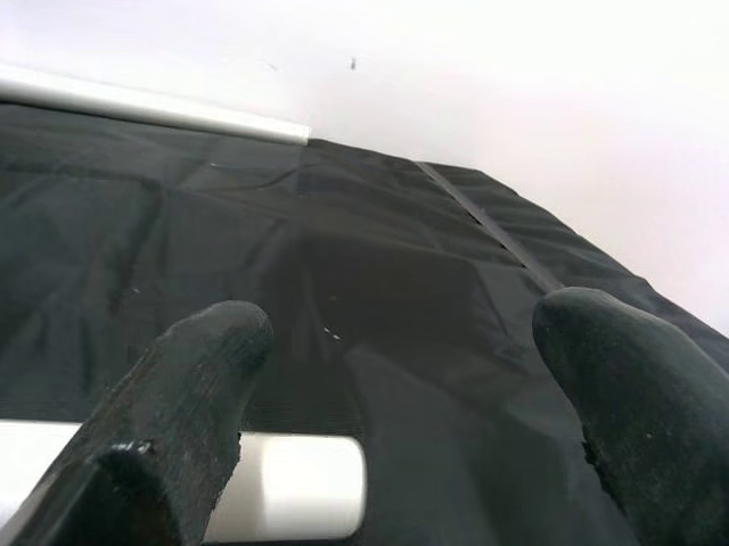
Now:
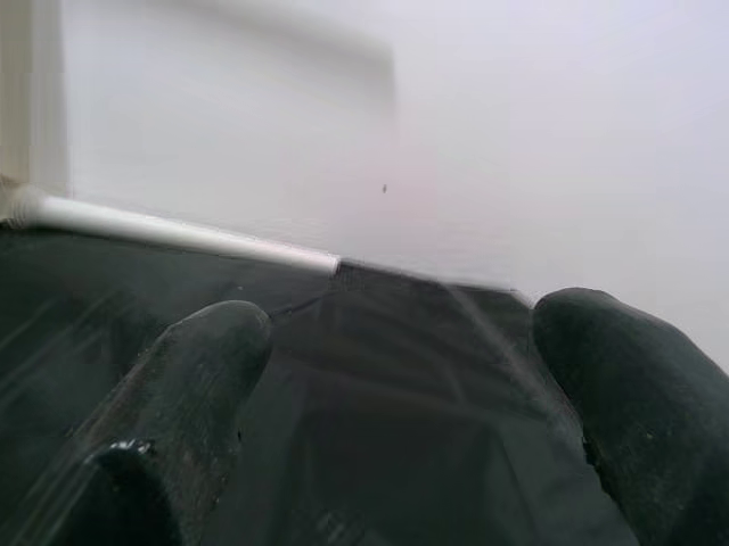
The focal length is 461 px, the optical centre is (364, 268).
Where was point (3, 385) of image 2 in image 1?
out of view
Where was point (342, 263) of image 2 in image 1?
[312, 138]
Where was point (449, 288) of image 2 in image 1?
[419, 164]
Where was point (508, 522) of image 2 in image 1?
[491, 332]
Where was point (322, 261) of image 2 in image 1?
[293, 134]
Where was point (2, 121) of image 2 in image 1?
out of view
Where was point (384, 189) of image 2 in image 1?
[354, 55]
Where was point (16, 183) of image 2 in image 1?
out of view
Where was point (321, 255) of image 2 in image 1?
[291, 128]
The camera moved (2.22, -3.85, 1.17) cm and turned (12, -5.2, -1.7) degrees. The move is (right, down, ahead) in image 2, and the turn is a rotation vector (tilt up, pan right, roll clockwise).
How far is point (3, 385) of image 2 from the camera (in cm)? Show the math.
In image 1: out of view, so can't triangulate
Depth by eye ≈ 26.5 cm
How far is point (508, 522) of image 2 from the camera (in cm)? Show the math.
In image 1: (491, 332)
Lens distortion: small
Without the rotation = (491, 332) rotated by (-12, 5.2, 1.7) degrees = (542, 444)
Shift in y = 444 − 522 = -78 px
Pixels from centre = 444 − 268 = 176 px
Depth = (focal length × move down − pixels from centre × move ahead) / shift = (461 × (-3.85) − 176 × 1.17) / (-78) = (-1774.85 − 205.92) / (-78) = -1980.77 / (-78) = 25.4 cm
